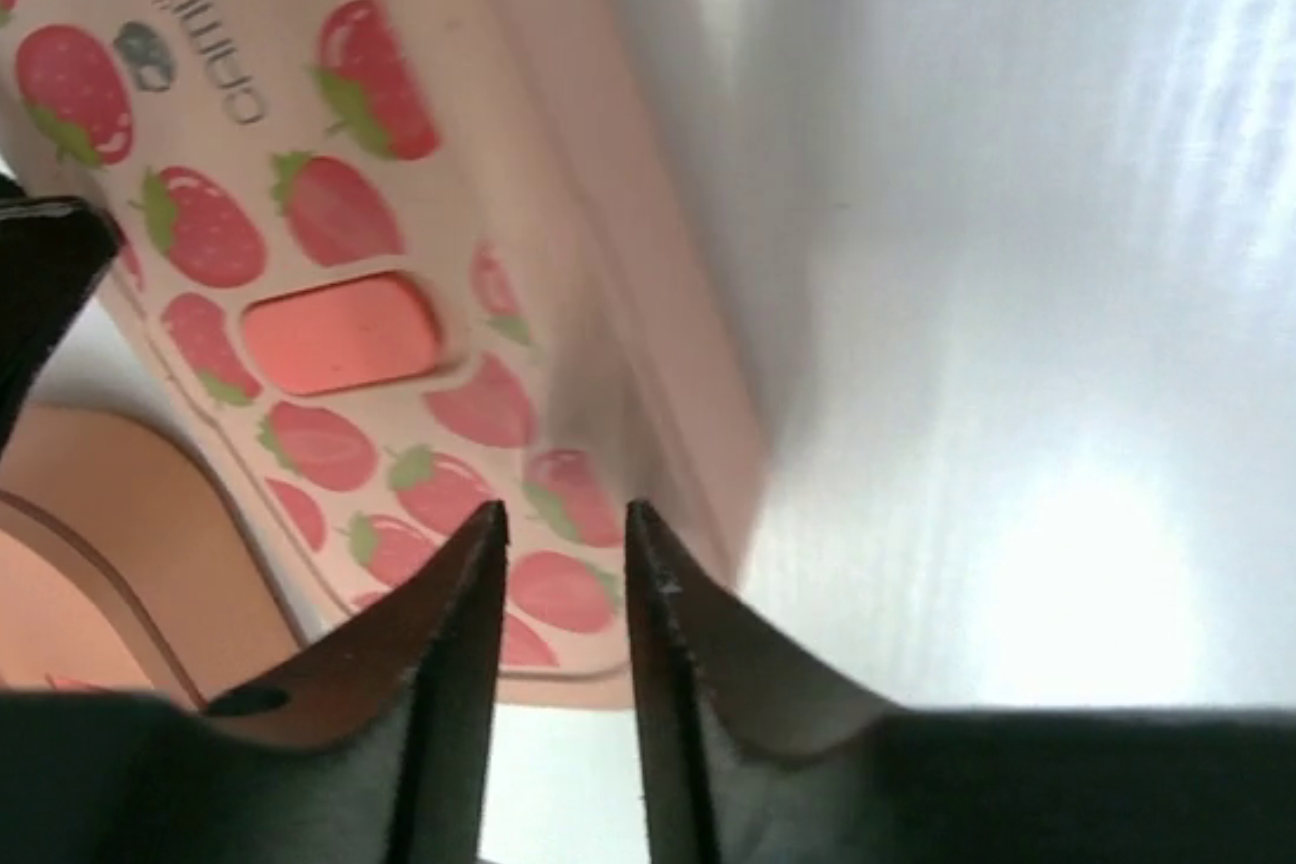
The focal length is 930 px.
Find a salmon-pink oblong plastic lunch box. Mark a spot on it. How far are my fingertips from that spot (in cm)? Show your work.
Where the fingertips would meet: pixel (562, 511), depth ≈ 14.9 cm
Salmon-pink oblong plastic lunch box: pixel (315, 46), depth ≈ 12.4 cm
Forward = object depth - fingertip depth = 12.4 - 14.9 = -2.5 cm
Right of the fingertips ≈ -3.3 cm
Down from the fingertips ≈ -6.6 cm
Straight-line distance = sqrt(forward^2 + right^2 + down^2) = sqrt((-2.5)^2 + (-3.3)^2 + (-6.6)^2) = 7.8 cm
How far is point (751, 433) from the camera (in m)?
0.19
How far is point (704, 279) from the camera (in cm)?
17.5
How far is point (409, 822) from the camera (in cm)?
7.4
